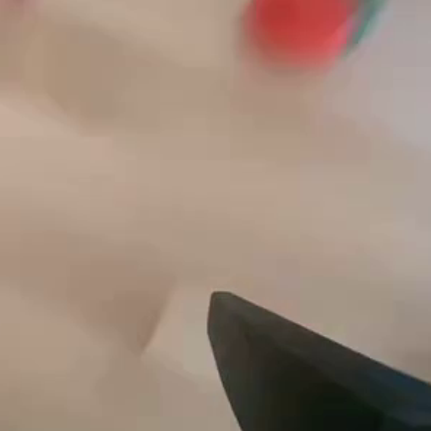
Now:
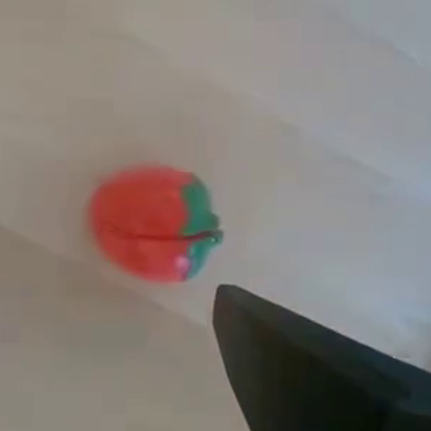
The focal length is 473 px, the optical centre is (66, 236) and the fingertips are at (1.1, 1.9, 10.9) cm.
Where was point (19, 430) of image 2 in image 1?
[185, 246]
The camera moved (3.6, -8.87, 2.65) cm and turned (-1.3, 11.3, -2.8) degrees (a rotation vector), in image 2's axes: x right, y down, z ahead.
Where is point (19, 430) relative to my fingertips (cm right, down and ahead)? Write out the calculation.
Match in image 1: (185, 246)
Lens distortion: small
Corrected for the turn = (185, 246) rotated by (1.3, -11.3, 2.8) degrees = (89, 238)
Parallax in y = 238 - 430 = -192 px
Pixels from centre = 238 - 236 = 2 px
Depth = (focal length · move down - pixels from centre · move ahead) / parallax = (473 · (-8.87) - 2 · 2.65) / (-192) = (-4195.51 - 5.3) / (-192) = -4200.81 / (-192) = 21.9 cm
Right of the camera = (x - centre x) · depth / focal length = (19 - 66) · 21.9 / 473 = -2.2 cm
Down from the camera = (y - centre y) · depth / focal length = (430 - 236) · 21.9 / 473 = 9.0 cm
Offset = (right, down, depth) - fingertips = (-2.2, 9.0, 21.9) - (1.1, 1.9, 10.9) = (-3.3, 7.1, 11.0) cm
Between the fingers? no
